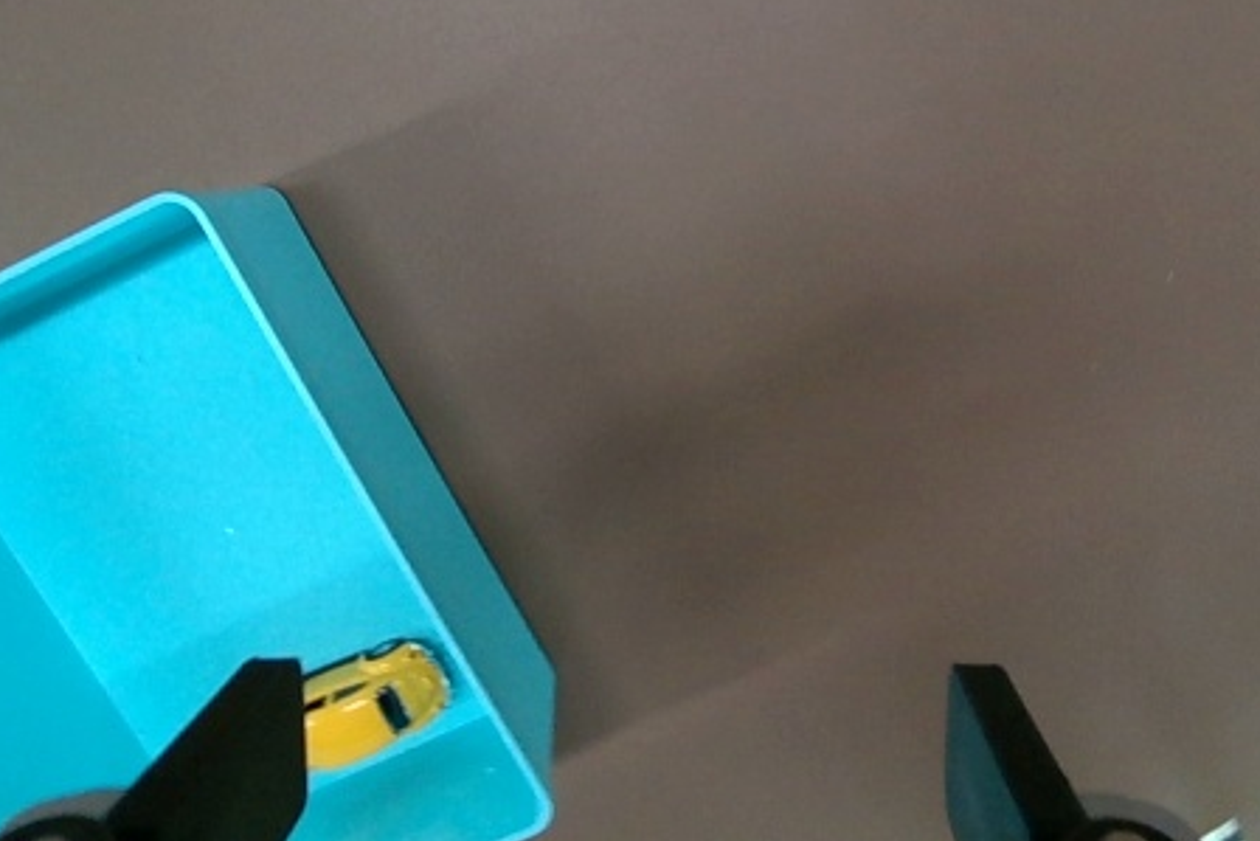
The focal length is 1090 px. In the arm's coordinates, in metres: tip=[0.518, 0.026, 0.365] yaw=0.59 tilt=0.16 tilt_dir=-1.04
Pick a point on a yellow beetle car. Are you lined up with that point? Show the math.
Yellow beetle car: pixel (375, 696)
Where the gripper would land: (684, 217)
Offset right in the picture ≈ -0.152 m
Offset up in the picture ≈ -0.218 m
Picture right, in the arm's axes = (cos(yaw), sin(yaw)) = (cos(0.59), sin(0.59)) = (0.831, 0.556)
Picture up, in the arm's axes = (-sin(yaw), cos(yaw)) = (-0.556, 0.831)
Move = offset right · picture right + offset up · picture up = -0.152 · (0.831, 0.556) + (-0.218) · (-0.556, 0.831) = (-0.005, -0.266) m
Goal = tip + move = (0.518, 0.026) + (-0.005, -0.266) = (0.513, -0.240) m
Distance to move = √((-0.005)² + (-0.266)²) = 0.266 m
Lined up (within 0.02 m)? 0.266 ≥ 0.02, so no
